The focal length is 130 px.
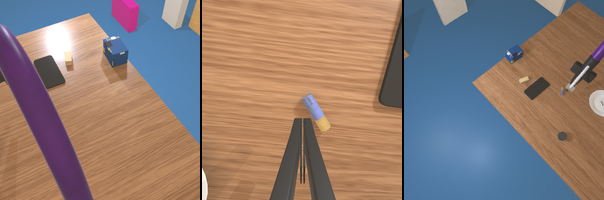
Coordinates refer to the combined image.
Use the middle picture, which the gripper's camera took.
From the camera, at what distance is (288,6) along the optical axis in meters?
0.148

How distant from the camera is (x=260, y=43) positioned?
0.512ft

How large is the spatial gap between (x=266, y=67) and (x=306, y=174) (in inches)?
6.38

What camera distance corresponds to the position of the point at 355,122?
0.181m

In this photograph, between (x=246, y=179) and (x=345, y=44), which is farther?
(x=246, y=179)

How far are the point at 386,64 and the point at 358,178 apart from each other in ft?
0.550

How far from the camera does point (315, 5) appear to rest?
0.485 feet

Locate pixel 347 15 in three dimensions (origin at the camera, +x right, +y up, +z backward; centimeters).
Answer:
(5.1, 9.6, -15.1)

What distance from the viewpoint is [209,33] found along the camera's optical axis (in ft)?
0.500

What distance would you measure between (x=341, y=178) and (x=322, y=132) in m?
0.082

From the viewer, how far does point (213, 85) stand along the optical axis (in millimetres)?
166

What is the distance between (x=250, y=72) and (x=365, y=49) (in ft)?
0.466

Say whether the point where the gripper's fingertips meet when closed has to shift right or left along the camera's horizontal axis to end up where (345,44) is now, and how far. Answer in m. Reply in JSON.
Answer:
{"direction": "right", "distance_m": 0.051}

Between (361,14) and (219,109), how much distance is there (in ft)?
0.680

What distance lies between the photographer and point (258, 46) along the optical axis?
156 mm

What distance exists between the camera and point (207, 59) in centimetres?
15.9

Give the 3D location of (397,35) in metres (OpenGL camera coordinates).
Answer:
(0.109, 0.074, -0.152)

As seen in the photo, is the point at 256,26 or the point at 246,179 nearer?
the point at 256,26

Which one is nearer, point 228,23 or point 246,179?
point 228,23

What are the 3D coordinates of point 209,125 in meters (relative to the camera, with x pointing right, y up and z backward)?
(-0.123, -0.034, -0.178)

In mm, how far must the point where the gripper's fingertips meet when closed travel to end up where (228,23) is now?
143

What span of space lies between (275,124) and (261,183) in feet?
0.324

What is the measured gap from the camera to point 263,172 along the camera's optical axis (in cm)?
19.7

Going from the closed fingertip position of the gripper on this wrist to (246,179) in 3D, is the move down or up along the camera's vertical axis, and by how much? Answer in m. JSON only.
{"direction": "down", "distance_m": 0.097}

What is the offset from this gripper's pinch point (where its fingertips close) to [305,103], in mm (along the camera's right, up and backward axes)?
(3, 17, -54)
